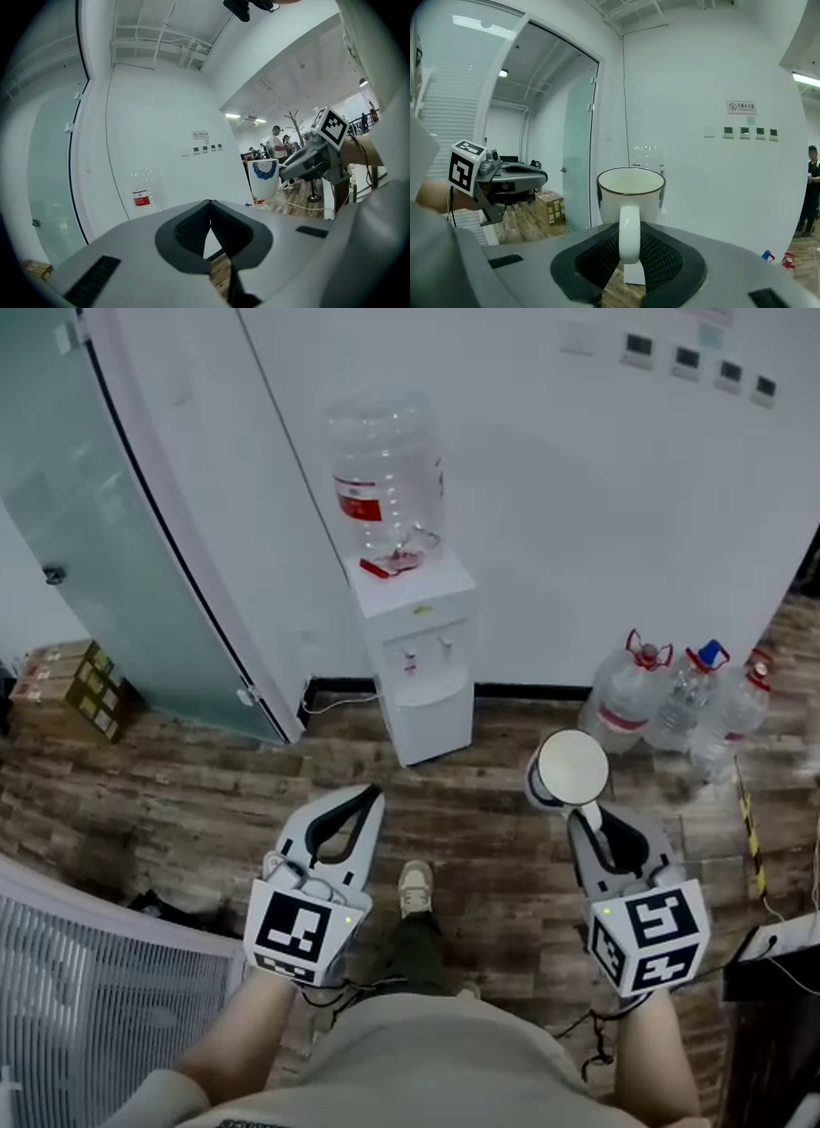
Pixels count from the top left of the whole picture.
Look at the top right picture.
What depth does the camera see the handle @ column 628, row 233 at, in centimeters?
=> Approx. 9 centimeters.
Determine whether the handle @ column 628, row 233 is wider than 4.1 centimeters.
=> Nope.
